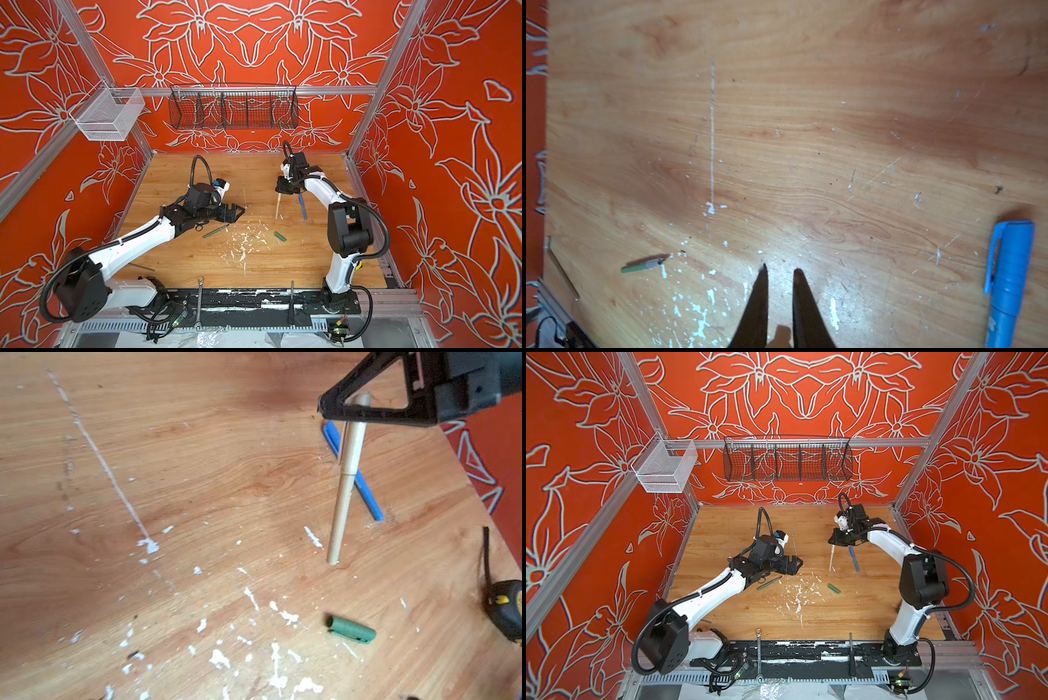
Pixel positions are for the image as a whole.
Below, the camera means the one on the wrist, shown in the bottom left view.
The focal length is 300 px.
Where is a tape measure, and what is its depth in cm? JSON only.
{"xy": [516, 612], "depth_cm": 40.0}
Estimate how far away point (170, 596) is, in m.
0.251
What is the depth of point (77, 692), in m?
0.206
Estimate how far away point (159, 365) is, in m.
0.316
